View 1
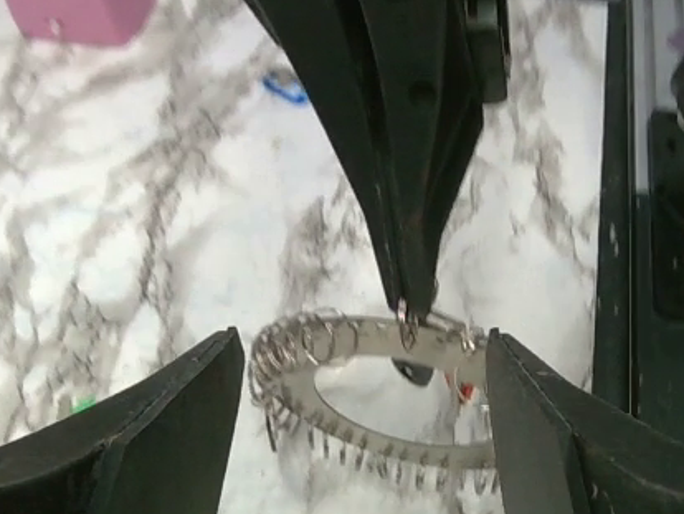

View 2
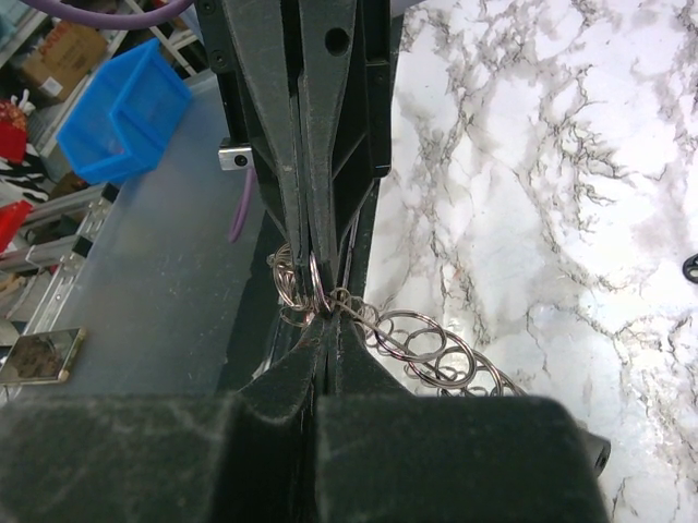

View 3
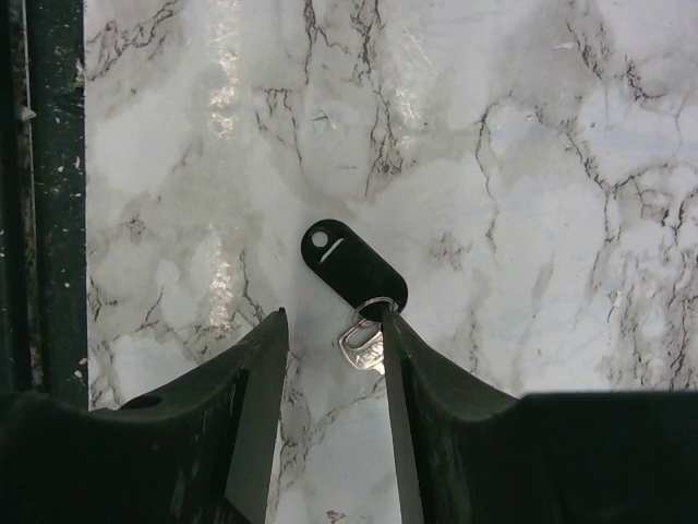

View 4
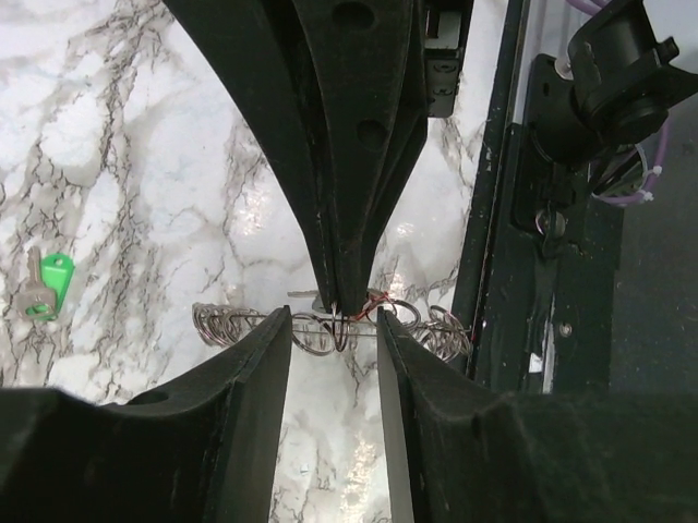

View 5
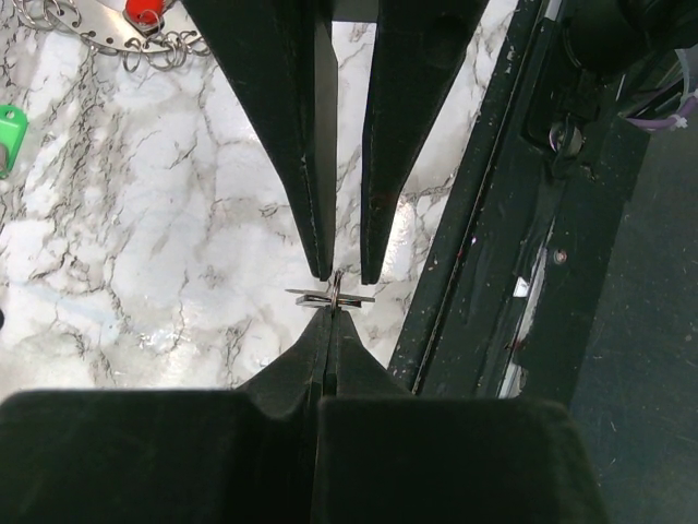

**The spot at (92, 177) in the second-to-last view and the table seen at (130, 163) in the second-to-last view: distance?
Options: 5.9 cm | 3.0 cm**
3.0 cm

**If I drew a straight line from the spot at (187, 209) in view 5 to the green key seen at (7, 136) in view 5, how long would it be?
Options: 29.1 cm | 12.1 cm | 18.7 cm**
12.1 cm

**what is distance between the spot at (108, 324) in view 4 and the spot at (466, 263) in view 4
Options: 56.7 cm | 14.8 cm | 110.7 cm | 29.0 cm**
29.0 cm

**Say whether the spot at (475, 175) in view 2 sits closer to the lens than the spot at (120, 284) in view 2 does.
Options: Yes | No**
Yes

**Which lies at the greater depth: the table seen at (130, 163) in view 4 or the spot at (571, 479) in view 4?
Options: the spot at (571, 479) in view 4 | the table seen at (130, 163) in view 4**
the table seen at (130, 163) in view 4

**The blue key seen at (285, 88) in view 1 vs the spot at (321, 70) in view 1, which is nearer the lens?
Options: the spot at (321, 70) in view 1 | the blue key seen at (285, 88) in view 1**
the spot at (321, 70) in view 1

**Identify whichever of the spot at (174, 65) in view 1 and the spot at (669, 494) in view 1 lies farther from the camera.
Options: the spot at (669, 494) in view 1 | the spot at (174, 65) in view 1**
the spot at (174, 65) in view 1

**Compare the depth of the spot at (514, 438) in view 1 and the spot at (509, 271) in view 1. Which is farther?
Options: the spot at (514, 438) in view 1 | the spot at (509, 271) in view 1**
the spot at (509, 271) in view 1

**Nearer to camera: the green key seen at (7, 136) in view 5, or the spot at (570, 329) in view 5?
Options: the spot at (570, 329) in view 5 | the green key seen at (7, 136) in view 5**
the green key seen at (7, 136) in view 5

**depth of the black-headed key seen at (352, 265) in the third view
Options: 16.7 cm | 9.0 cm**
16.7 cm

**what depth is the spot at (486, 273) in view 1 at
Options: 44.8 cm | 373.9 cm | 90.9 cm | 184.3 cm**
44.8 cm

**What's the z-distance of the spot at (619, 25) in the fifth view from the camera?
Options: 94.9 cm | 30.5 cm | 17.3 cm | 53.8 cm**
30.5 cm

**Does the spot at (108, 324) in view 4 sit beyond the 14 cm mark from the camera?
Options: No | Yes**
Yes

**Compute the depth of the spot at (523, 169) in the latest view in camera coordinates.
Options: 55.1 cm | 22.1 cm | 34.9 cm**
34.9 cm

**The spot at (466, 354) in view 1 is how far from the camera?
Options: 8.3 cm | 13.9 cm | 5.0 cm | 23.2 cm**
23.2 cm

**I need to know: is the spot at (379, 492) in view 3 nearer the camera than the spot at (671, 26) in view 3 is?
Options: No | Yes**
No

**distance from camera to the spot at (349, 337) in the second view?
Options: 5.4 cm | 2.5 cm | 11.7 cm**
11.7 cm

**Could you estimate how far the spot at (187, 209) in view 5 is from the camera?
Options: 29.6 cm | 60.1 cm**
29.6 cm

